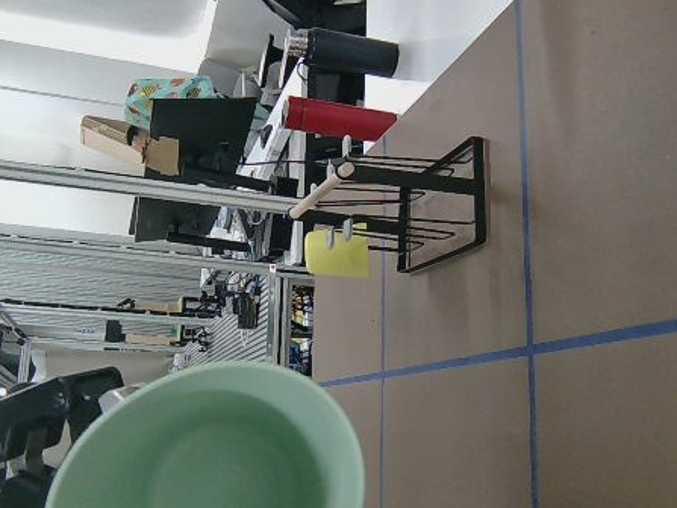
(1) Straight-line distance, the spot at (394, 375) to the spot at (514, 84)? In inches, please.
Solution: As the crow flies, the spot at (394, 375) to the spot at (514, 84) is 18.1 in.
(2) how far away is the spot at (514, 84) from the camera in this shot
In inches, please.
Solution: From the lens, the spot at (514, 84) is about 31.4 in away.
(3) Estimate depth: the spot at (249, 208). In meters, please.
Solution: In this image, the depth of the spot at (249, 208) is roughly 1.475 m.
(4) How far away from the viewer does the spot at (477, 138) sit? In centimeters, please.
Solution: The camera is separated from the spot at (477, 138) by 85.2 cm.
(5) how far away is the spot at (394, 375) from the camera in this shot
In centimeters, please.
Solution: In this image, the depth of the spot at (394, 375) is roughly 104.4 cm.
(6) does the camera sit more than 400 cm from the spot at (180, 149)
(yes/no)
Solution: no
